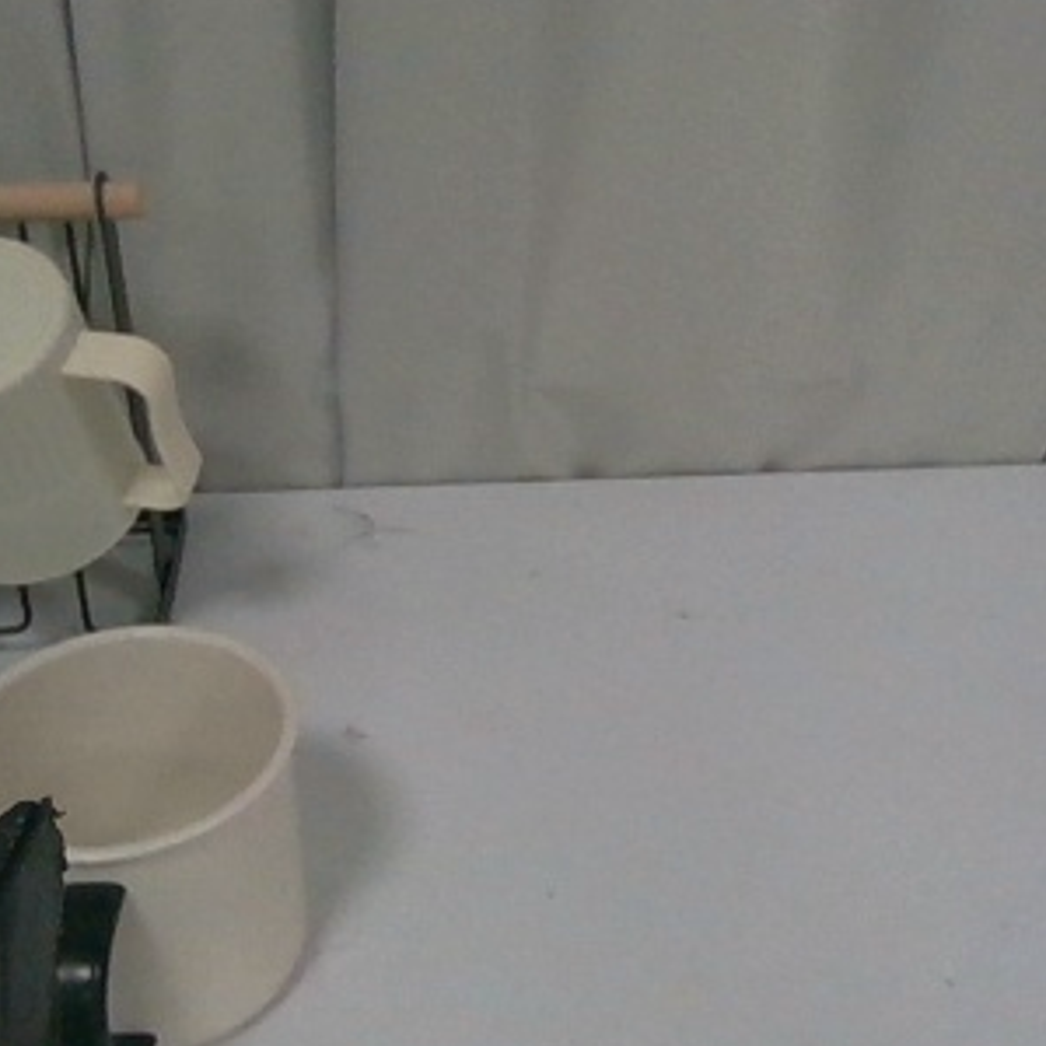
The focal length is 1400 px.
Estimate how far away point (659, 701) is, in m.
0.52
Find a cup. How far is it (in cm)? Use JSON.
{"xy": [152, 732], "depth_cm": 43.3}
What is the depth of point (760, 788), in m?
0.48
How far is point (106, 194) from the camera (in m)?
0.48
